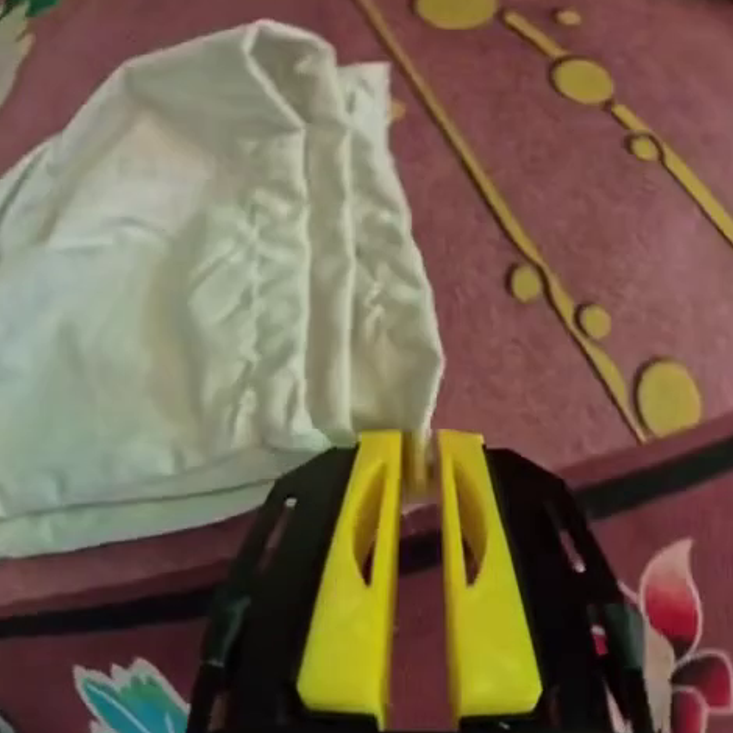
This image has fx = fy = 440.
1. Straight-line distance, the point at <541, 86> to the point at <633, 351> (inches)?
About 6.4 inches.
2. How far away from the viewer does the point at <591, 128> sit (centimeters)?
About 20.9 centimeters.
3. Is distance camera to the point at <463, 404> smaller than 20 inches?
Yes.
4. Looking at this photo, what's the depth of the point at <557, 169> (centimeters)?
About 21.1 centimeters.
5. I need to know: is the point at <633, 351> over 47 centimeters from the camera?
No.
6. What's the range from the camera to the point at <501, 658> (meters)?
About 0.056 meters.
